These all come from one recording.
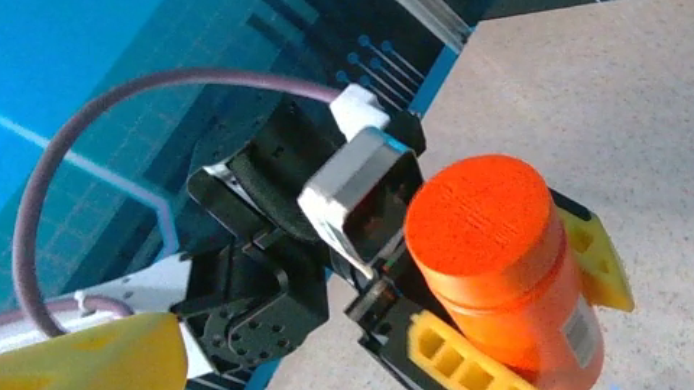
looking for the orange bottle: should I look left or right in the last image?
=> right
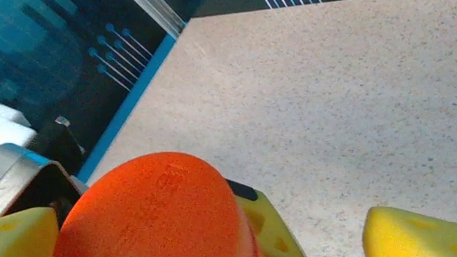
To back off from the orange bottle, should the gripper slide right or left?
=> right
